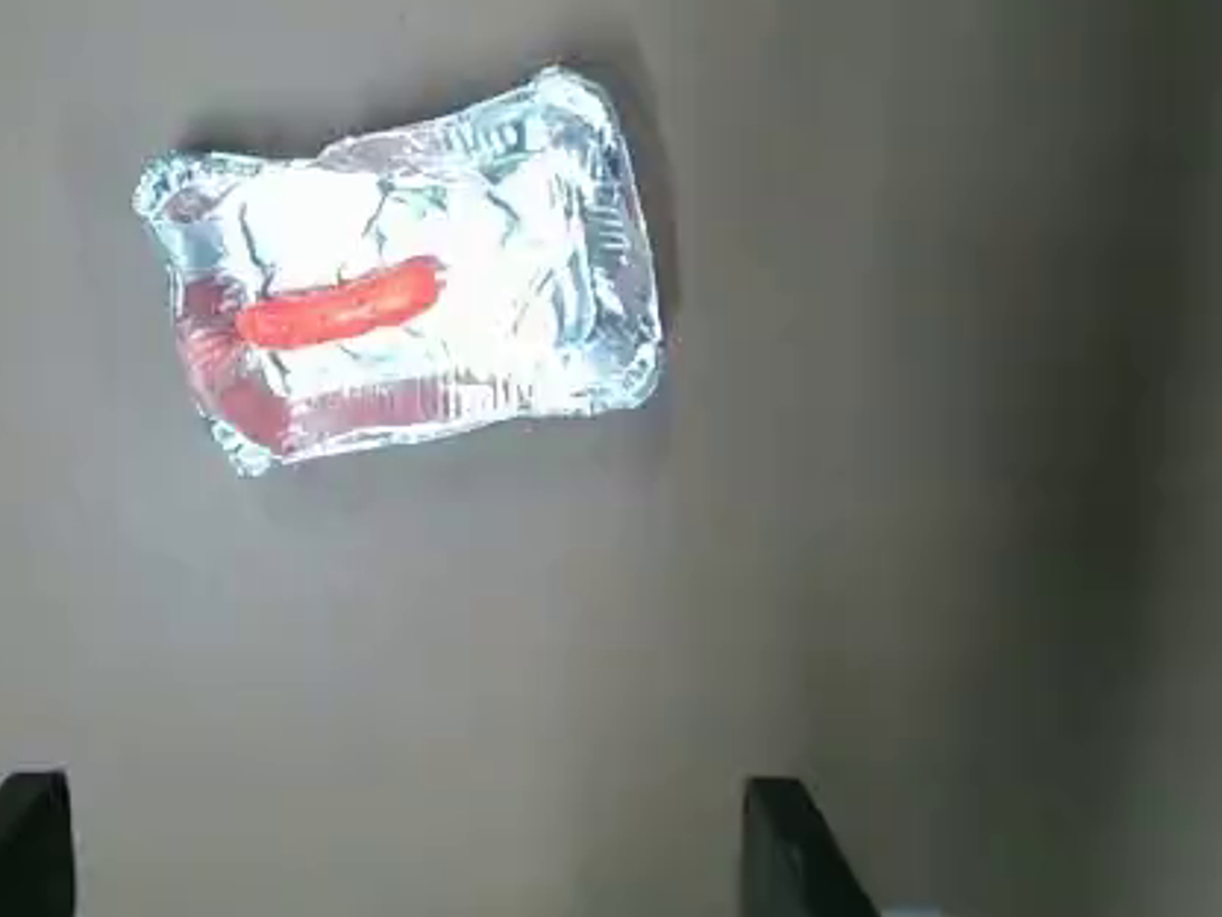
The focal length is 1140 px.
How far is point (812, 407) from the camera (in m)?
0.582
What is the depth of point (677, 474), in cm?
59.3
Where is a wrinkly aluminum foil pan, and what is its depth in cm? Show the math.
Position in the image: (594, 271)
Endpoints: (177, 331), (647, 225)
Size in pixels = sqrt((647 - 177)^2 + (331 - 225)^2) = 482 px
Physical size ≈ 22.7 cm
Depth = focal length * physical size / size in pixels = 1140 * 22.7 / 482 = 53.7 cm
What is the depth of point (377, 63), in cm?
54.2
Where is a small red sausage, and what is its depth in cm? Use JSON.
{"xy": [339, 313], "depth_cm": 56.4}
